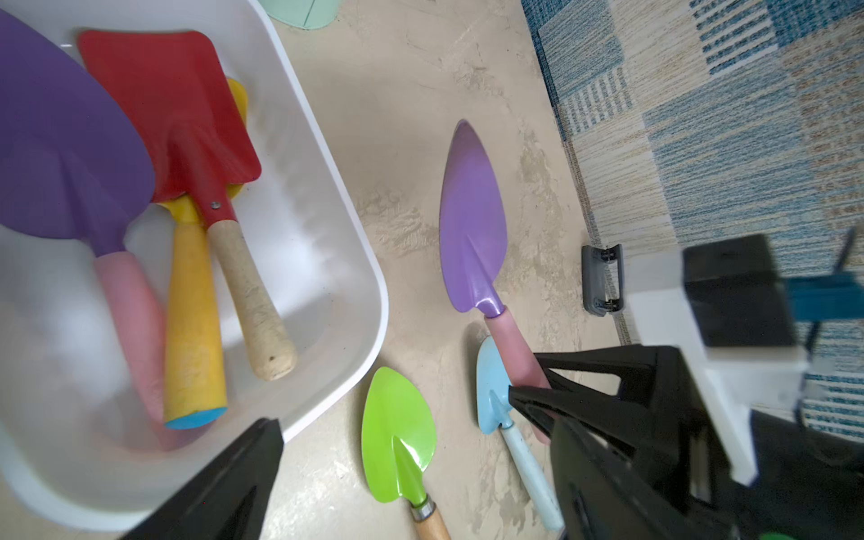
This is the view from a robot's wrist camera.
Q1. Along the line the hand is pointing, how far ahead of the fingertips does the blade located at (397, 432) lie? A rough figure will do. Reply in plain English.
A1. 10 cm in the pointing direction.

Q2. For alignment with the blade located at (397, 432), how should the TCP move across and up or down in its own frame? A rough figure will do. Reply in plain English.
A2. It's 2 cm left and 14 cm down in the gripper's frame.

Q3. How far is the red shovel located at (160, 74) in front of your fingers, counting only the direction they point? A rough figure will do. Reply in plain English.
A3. Roughly 14 cm.

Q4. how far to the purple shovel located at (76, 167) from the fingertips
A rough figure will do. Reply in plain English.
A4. I estimate 21 cm.

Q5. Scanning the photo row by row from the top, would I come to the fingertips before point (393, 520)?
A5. Yes.

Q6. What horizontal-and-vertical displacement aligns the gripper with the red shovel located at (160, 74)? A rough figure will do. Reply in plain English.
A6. Slide 15 cm left and 10 cm up.

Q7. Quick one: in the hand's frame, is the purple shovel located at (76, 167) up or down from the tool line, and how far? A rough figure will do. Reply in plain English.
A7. It's 6 cm up.

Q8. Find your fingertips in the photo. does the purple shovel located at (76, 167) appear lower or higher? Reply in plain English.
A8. In the photo, the purple shovel located at (76, 167) appears higher than the fingertips.

